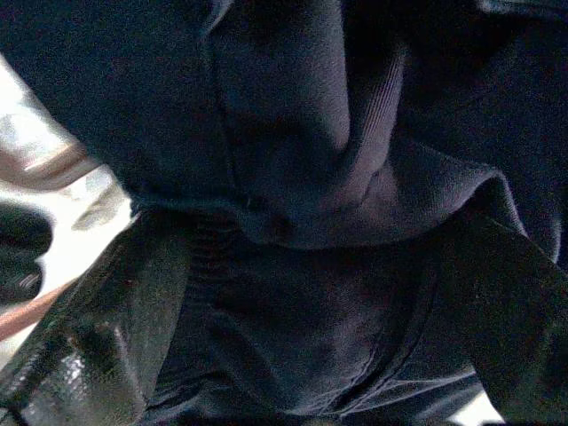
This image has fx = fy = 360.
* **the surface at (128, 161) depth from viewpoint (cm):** 8.1
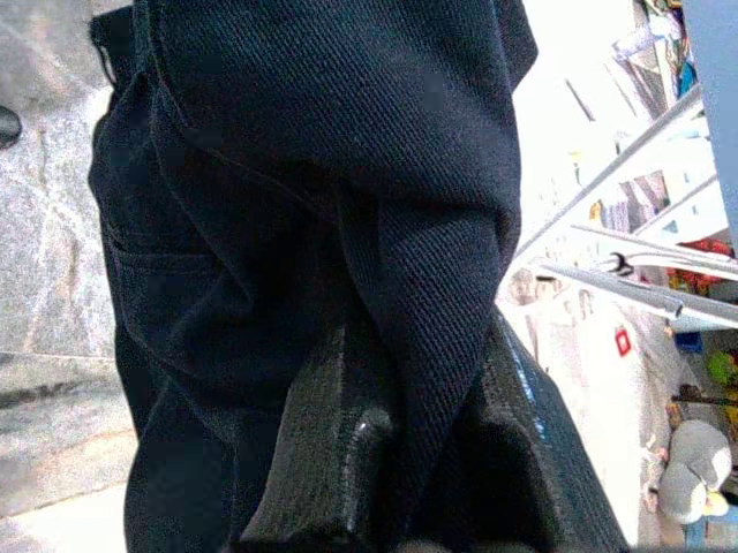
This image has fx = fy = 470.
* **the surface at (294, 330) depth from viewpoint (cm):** 10.2
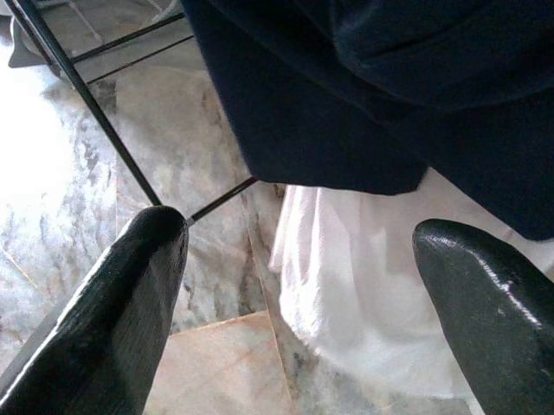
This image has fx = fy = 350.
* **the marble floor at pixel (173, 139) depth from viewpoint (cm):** 97.2
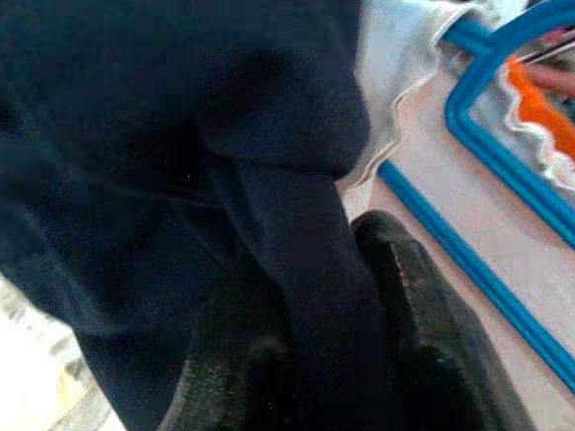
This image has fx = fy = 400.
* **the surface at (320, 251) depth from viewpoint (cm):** 6.1
